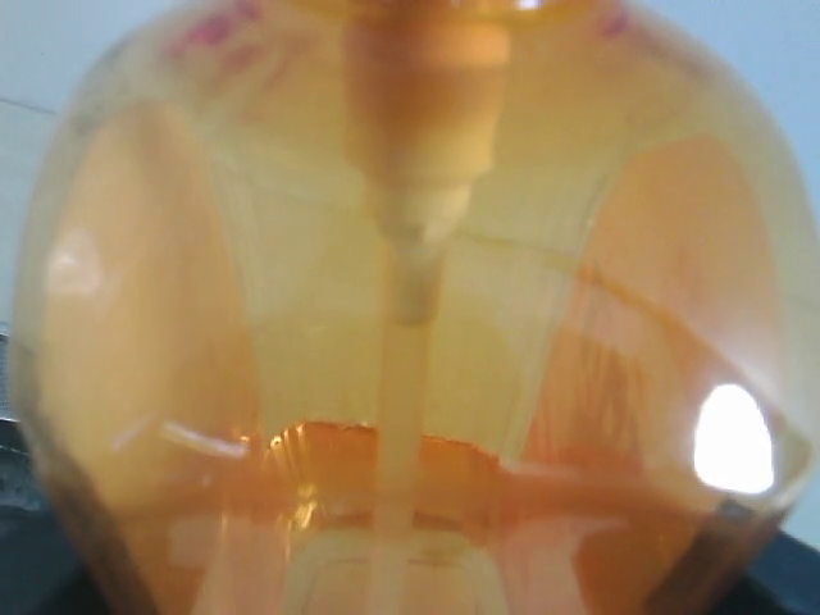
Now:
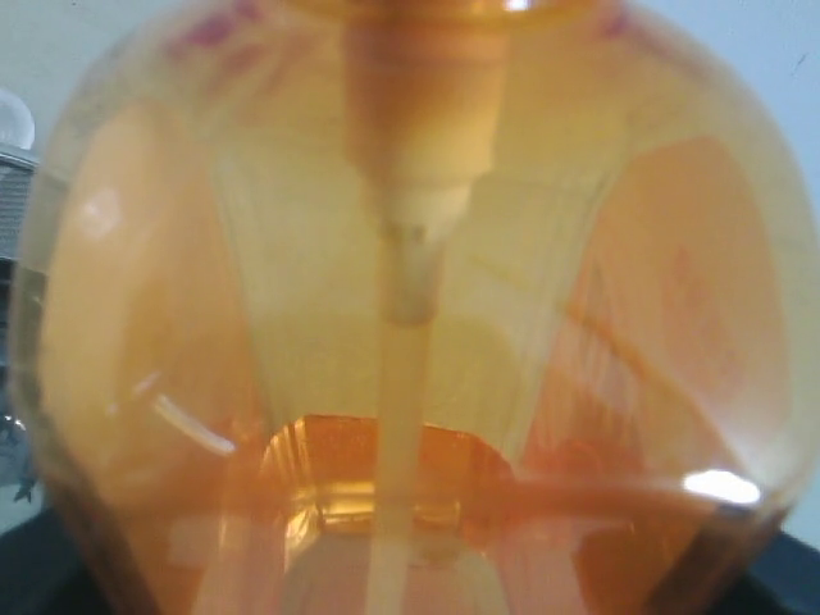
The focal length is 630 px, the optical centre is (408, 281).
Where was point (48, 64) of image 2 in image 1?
out of view
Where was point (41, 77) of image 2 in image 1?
out of view
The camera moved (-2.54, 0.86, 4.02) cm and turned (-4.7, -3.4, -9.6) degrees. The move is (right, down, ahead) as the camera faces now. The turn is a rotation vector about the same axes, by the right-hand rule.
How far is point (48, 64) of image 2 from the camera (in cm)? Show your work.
Same point in image 1: out of view, so can't triangulate
Depth by eye ≈ 32.4 cm
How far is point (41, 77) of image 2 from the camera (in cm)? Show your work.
Same point in image 1: out of view, so can't triangulate
Depth by eye ≈ 31.8 cm
